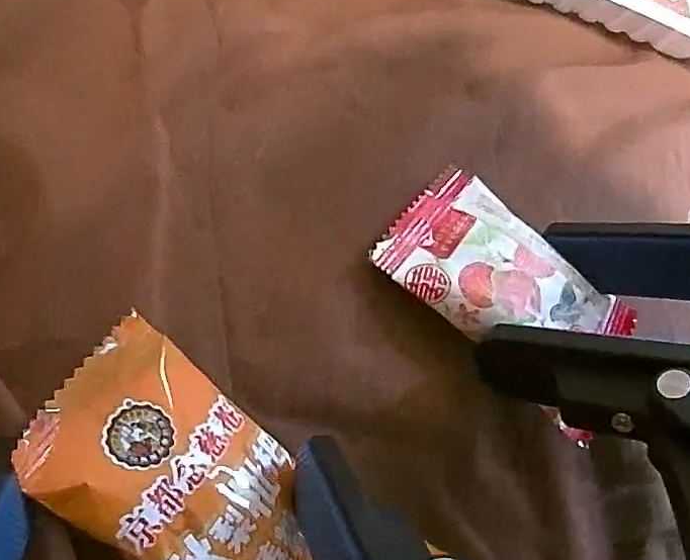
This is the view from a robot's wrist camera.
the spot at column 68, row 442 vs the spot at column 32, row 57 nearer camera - The spot at column 68, row 442
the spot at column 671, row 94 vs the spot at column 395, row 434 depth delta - 107 millimetres
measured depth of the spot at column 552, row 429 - 153 millimetres
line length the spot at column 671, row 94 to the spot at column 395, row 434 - 211 millimetres
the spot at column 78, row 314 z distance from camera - 127 millimetres
